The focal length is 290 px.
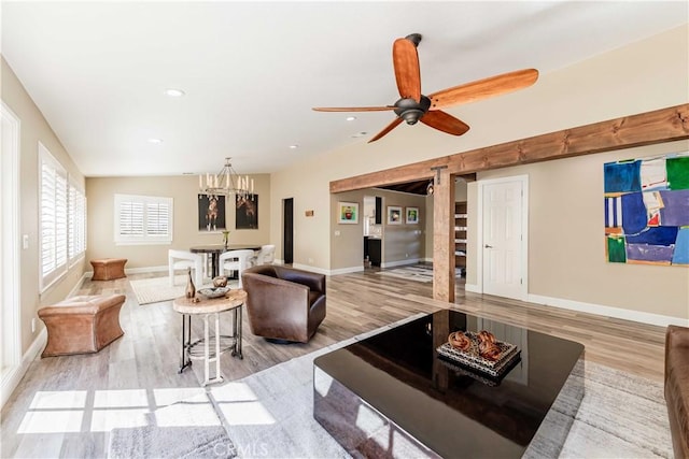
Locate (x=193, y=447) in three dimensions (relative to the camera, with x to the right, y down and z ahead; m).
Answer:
(-0.82, 1.19, 1.61)

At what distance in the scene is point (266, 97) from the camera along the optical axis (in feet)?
11.6

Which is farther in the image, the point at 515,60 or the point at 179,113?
the point at 179,113

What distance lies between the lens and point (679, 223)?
3508mm

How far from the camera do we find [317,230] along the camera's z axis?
7633 mm

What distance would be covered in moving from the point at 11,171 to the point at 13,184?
4.2 inches

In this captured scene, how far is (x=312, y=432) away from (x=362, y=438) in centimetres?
38

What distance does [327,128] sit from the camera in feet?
16.3

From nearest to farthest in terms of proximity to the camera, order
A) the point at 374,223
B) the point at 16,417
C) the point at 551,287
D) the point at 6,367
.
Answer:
the point at 16,417 → the point at 6,367 → the point at 551,287 → the point at 374,223

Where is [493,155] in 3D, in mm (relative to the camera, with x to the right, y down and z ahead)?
(2017, -1005, 3990)

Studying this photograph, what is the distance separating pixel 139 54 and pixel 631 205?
18.8 feet

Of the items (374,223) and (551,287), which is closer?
(551,287)

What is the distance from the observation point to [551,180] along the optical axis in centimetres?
450

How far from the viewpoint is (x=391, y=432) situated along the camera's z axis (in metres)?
1.35

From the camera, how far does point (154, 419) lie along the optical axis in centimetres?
185

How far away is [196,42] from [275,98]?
1.23m

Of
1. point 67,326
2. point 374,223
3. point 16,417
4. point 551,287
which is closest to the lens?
point 16,417

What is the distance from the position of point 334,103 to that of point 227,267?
3.97 m

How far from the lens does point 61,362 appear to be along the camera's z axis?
8.93 ft

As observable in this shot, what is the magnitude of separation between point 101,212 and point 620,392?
31.7ft

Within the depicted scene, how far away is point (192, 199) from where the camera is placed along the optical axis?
8312 mm

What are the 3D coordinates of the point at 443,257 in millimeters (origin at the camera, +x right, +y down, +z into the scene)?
(1564, 445, 4684)

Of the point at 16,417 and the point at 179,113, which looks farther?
the point at 179,113
